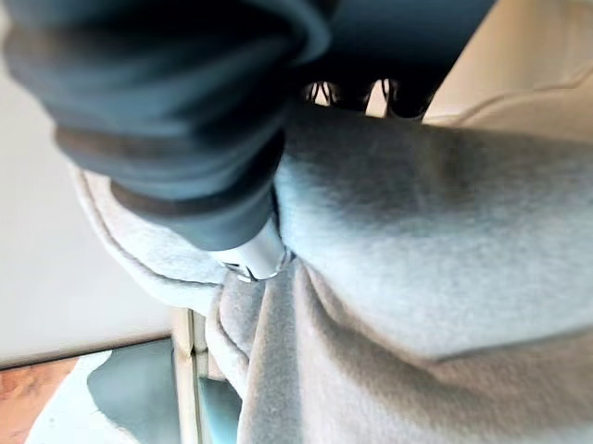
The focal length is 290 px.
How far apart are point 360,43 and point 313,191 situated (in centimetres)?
4.3

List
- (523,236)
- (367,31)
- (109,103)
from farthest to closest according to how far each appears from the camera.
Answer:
(523,236) > (367,31) > (109,103)

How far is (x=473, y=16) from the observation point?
0.225ft

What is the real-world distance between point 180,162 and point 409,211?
3.01 inches

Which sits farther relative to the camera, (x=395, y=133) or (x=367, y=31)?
(x=395, y=133)

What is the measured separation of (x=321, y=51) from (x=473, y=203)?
0.240 feet

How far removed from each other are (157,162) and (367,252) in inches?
2.99

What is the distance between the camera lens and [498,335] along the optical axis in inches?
4.38

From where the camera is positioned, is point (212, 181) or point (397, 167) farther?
point (397, 167)

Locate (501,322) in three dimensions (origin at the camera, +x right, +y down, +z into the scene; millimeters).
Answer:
(81, 31, 109)

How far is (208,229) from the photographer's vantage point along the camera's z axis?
8.4cm

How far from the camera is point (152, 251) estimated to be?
0.395 ft

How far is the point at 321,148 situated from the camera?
9.9 cm

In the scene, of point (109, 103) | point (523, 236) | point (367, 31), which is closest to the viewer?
point (109, 103)

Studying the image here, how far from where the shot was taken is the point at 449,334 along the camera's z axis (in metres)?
0.113

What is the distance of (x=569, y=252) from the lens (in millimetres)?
99

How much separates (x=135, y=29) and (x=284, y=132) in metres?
0.064

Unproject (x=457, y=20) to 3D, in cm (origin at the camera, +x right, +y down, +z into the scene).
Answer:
(4.1, -5.1, 6.9)

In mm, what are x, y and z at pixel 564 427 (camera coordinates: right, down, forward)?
(86, 58, 88)

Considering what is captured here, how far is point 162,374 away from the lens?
110.2 cm

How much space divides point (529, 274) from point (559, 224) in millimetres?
19

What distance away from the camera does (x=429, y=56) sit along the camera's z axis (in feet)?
0.270

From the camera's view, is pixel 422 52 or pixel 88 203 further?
pixel 88 203
